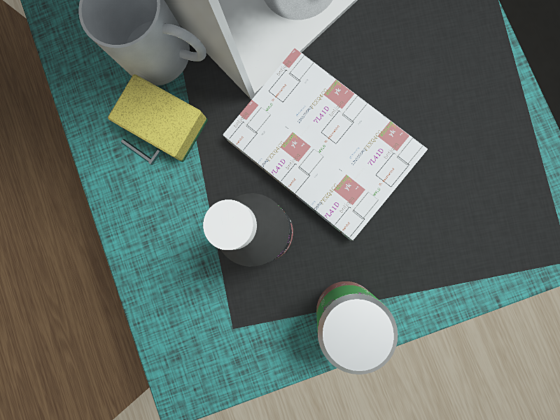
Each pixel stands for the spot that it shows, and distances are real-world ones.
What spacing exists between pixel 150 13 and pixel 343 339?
0.422 meters

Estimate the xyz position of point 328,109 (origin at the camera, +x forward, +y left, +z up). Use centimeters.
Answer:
(45.2, -5.3, 10.9)

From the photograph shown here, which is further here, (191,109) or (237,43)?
(237,43)

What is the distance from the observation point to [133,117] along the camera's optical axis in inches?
18.31

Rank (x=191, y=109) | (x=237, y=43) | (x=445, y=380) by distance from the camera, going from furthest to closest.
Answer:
(x=445, y=380), (x=237, y=43), (x=191, y=109)

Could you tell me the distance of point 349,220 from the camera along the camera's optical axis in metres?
0.441

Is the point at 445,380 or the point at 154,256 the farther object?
the point at 445,380

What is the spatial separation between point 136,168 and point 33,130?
15.57 inches

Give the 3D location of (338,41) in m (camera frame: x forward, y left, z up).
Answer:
(0.488, -0.069, 0.198)

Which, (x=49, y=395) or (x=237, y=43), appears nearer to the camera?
(x=237, y=43)

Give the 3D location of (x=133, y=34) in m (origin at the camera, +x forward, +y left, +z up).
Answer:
(0.505, 0.178, 0.213)

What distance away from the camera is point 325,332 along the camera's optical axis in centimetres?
34.4

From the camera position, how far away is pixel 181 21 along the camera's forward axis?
0.469 m

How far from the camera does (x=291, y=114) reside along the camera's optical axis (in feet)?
1.493

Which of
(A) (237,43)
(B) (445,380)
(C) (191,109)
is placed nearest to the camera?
(C) (191,109)

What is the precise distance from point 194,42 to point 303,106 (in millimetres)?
130

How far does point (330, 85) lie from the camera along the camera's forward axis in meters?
0.454

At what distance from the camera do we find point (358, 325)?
342 millimetres

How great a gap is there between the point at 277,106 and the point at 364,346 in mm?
264

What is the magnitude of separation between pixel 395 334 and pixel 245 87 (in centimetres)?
29.5

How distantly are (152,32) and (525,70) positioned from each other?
16.05 inches

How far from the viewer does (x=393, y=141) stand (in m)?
0.444

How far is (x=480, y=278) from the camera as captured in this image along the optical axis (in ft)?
1.491
